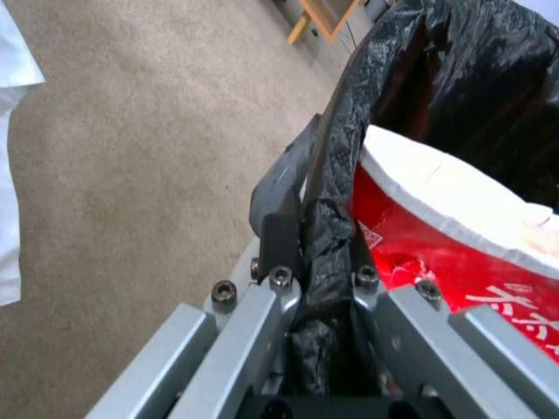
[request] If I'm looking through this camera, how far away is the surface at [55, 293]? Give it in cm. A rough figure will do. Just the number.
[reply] 41
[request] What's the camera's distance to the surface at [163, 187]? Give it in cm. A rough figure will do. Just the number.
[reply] 59
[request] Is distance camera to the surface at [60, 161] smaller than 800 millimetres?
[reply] yes
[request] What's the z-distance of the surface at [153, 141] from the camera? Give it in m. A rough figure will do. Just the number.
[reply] 0.62
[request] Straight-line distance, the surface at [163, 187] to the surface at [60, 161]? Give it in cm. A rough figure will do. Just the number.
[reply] 18
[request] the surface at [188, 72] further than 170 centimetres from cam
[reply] no
